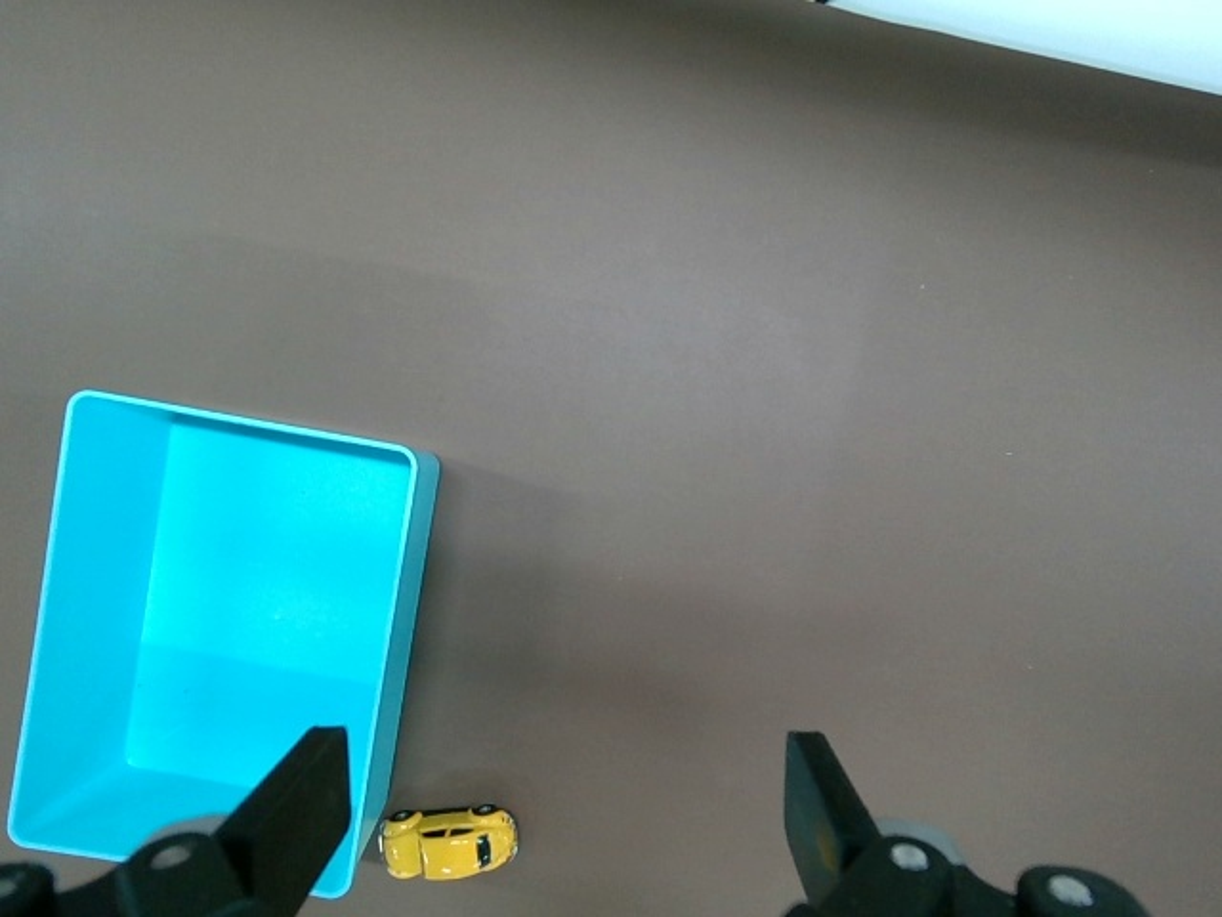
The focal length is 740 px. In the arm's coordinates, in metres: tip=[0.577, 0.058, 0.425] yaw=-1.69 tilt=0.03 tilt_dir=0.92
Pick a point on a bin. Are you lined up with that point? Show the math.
Bin: pixel (396, 633)
Going straight down, the gripper lands at: (617, 502)
Offset right in the image: about -0.161 m
Offset up in the image: about -0.084 m
Image right, in the arm's axes = (cos(yaw), sin(yaw)) = (cos(-1.69), sin(-1.69)) = (-0.119, -0.993)
Image up, in the arm's axes = (-sin(yaw), cos(yaw)) = (0.993, -0.119)
Move = offset right * image right + offset up * image up = -0.161 * (-0.119, -0.993) + (-0.084) * (0.993, -0.119) = (-0.064, 0.170) m
New position = tip + move = (0.577, 0.058) + (-0.064, 0.170) = (0.513, 0.228) m
Length of the move = sqrt((-0.064)^2 + 0.170^2) = 0.182 m
Lined up (within 0.02 m)? 0.182 >= 0.02, so no
